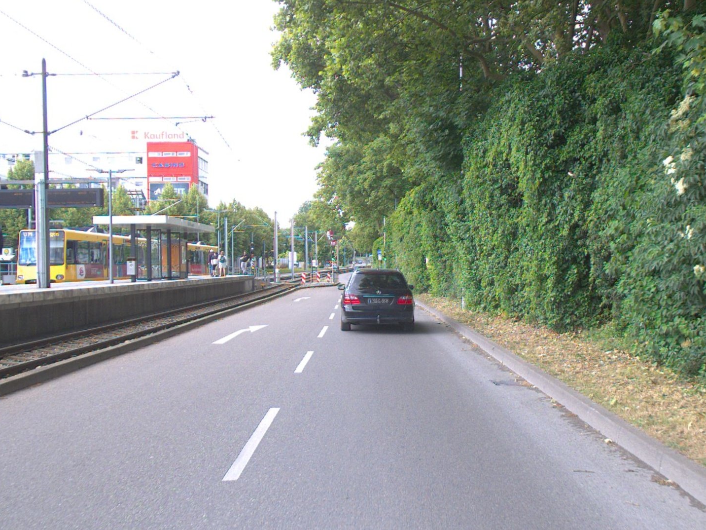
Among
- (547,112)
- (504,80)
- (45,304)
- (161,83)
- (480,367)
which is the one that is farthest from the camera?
(161,83)

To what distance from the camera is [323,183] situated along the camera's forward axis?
70024 mm

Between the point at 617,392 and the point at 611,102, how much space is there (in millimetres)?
5937

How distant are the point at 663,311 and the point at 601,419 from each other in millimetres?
2701

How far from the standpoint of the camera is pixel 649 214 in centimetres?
909

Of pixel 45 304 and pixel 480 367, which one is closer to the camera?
pixel 480 367

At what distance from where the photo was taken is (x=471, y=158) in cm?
1979

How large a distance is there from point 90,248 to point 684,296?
3966cm

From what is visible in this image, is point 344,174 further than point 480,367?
Yes

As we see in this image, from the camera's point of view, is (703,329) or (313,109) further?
(313,109)

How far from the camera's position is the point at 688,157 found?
25.4 ft

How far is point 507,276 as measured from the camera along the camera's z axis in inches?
702

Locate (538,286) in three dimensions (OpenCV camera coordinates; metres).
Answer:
(3.58, 0.40, 15.27)

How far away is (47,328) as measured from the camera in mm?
20837

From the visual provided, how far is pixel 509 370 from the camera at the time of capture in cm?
1197

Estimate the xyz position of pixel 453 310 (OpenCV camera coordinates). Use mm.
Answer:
(3134, 1355, 24622)

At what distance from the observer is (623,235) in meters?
10.1

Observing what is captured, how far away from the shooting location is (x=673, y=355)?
904 centimetres

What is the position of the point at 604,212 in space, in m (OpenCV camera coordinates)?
(3.95, -0.78, 12.35)

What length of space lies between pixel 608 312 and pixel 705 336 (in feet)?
20.1

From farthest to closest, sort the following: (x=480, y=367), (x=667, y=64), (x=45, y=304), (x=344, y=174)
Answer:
(x=344, y=174) → (x=45, y=304) → (x=480, y=367) → (x=667, y=64)

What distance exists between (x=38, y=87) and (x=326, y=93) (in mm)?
10113

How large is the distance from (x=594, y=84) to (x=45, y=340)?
13737mm
